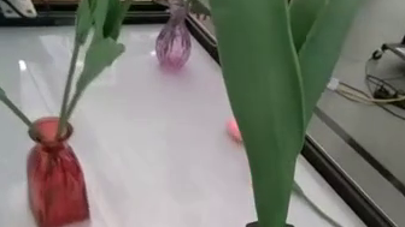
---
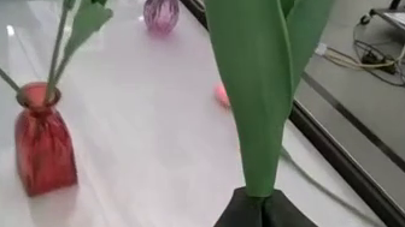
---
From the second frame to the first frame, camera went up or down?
Up.

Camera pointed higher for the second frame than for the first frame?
No.

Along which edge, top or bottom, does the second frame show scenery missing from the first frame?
Bottom.

